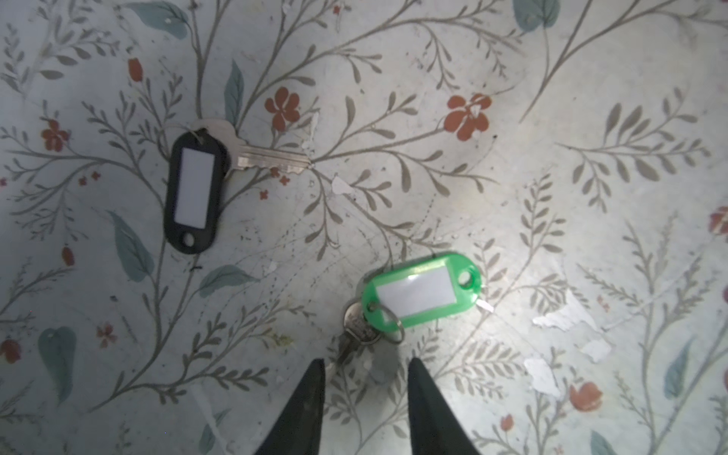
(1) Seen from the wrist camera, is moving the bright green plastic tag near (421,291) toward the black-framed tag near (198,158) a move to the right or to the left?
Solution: left
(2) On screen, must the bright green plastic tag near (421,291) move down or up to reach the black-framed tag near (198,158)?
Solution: up
